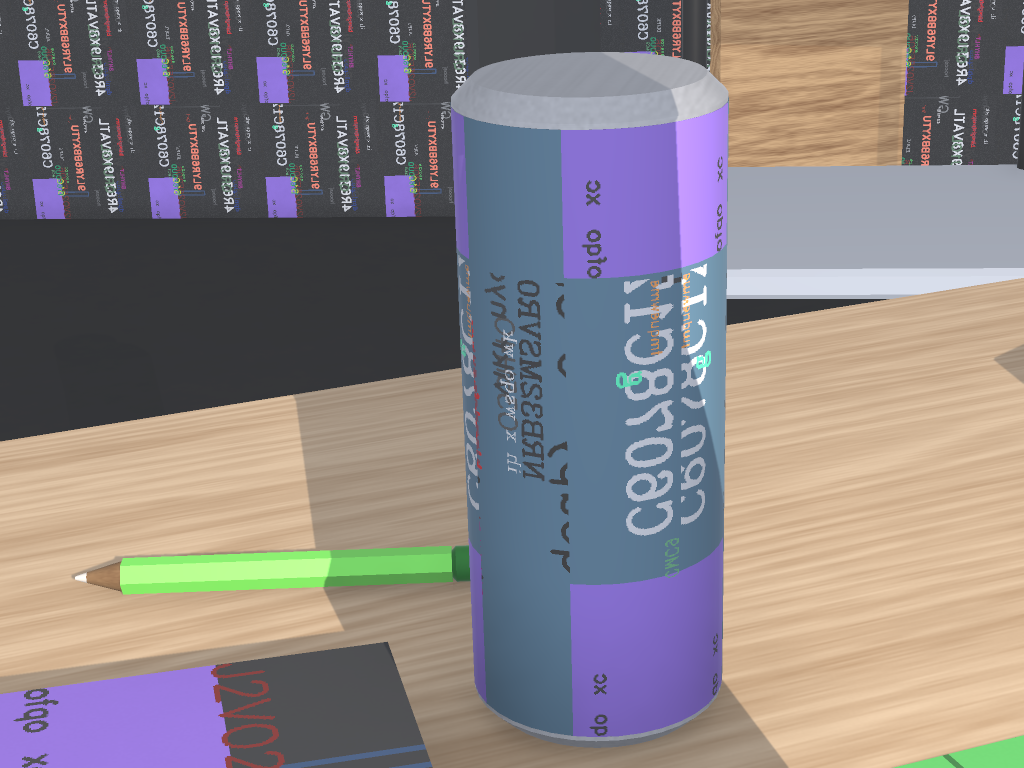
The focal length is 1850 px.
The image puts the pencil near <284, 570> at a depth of 44.6 centimetres.
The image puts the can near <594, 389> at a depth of 34.6 centimetres.
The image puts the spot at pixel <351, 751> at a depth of 34.6 centimetres.
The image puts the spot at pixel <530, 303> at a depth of 34.4 centimetres.
